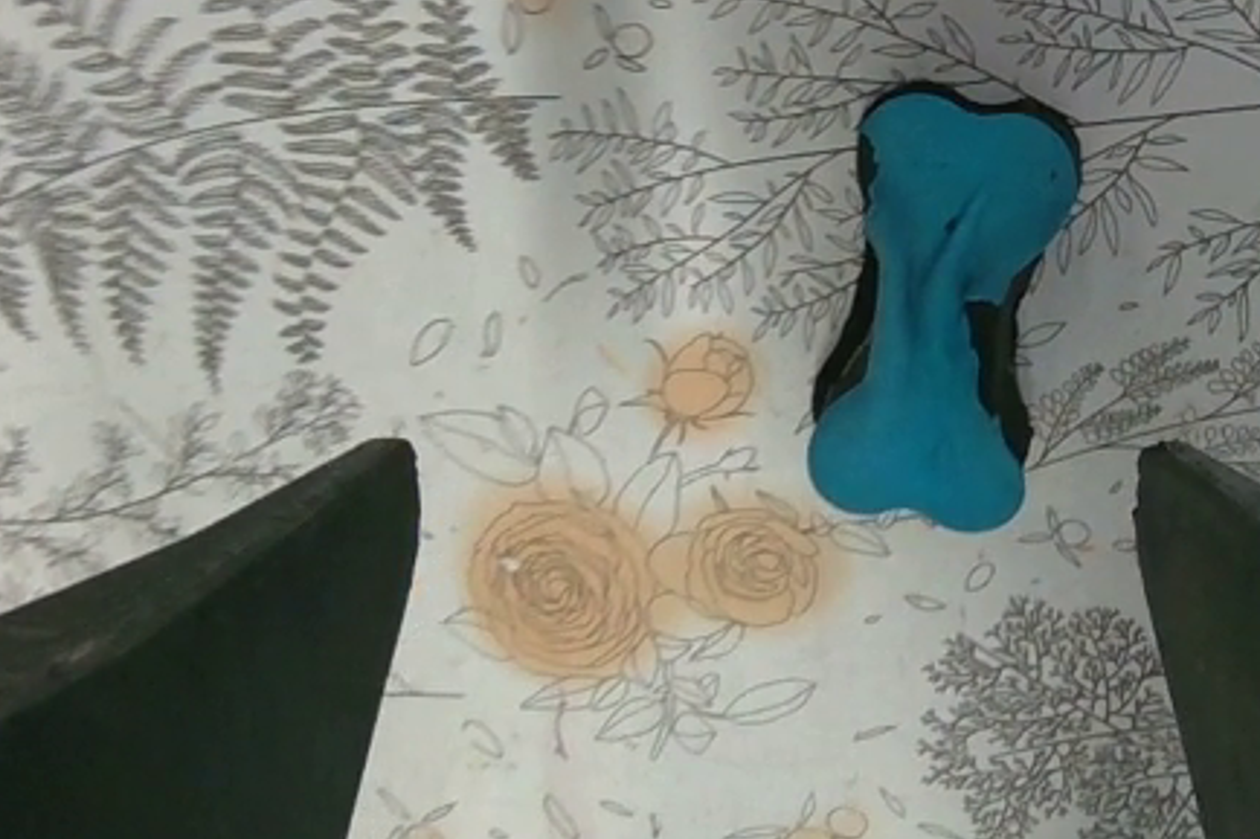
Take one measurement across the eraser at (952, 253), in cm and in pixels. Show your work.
True size ≈ 6.9 cm
Opposite edges: (908, 513), (978, 104)
Apparent size = √((978 − 908)² + (513 − 104)²) = 415 px
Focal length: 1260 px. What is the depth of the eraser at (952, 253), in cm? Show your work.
Distance from the camera = focal length × true size ÷ apparent size = 1260 × 6.9 ÷ 415 = 20.9 cm
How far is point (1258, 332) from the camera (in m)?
0.22
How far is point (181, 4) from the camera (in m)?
0.24
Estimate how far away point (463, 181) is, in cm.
23.9
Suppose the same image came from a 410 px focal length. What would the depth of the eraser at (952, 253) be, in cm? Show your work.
Distance from the camera = focal length × true size ÷ apparent size = 410 × 6.9 ÷ 415 = 6.8 cm
